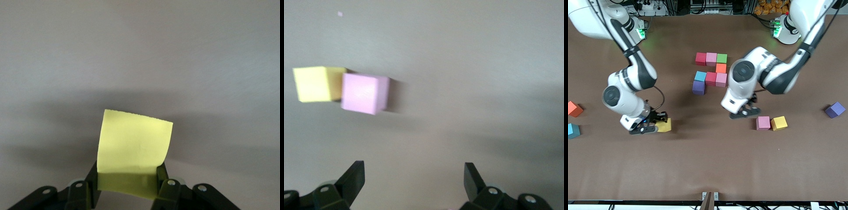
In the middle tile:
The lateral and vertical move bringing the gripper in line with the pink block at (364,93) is 3.7 inches to the left and 2.9 inches up.
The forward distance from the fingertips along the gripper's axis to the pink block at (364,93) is 5.2 inches.
